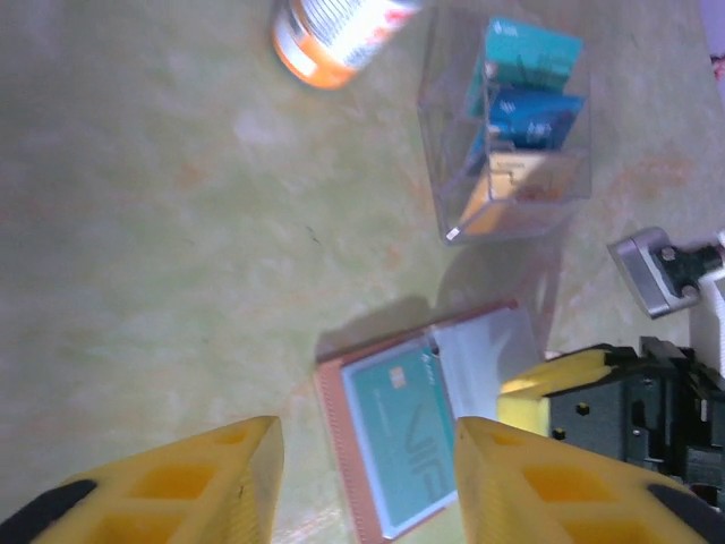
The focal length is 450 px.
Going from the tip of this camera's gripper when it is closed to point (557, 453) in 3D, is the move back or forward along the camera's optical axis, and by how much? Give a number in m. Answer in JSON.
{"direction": "back", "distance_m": 0.022}

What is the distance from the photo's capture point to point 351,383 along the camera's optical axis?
0.777 ft

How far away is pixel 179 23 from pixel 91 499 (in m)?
0.23

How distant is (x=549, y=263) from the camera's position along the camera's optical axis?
34.7cm

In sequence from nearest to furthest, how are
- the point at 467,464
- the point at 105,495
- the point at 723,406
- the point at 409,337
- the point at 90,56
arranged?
the point at 105,495 → the point at 467,464 → the point at 723,406 → the point at 90,56 → the point at 409,337

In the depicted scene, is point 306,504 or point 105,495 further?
point 306,504

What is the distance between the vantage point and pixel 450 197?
298mm

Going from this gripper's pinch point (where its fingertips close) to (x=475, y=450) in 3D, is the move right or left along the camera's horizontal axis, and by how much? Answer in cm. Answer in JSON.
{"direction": "right", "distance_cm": 1.9}

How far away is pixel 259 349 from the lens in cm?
22.4

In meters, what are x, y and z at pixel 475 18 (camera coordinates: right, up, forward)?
(0.087, 0.195, 0.341)

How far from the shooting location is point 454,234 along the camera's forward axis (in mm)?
299

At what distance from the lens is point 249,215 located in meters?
0.23

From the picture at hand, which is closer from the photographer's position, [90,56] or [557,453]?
[557,453]

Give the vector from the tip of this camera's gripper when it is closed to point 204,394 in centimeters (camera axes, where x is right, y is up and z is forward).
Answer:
(-7.5, -2.8, 11.3)

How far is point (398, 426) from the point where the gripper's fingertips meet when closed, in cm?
16.2

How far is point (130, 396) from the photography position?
0.19 m

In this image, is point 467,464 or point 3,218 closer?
point 467,464

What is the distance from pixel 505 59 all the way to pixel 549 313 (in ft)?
0.61

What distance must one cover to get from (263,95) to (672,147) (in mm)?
458

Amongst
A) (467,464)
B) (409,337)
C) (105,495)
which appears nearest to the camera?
(105,495)

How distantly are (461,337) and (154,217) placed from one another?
0.19 m

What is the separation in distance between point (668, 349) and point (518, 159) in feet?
0.44

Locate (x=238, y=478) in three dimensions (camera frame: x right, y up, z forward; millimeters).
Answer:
(-19, -31, 66)

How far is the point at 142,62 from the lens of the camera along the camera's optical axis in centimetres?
21.3

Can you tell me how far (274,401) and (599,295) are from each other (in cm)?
29.2

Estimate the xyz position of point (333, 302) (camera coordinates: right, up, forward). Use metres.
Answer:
(-0.016, -0.017, 0.248)

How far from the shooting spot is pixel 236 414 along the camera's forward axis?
8.42 inches
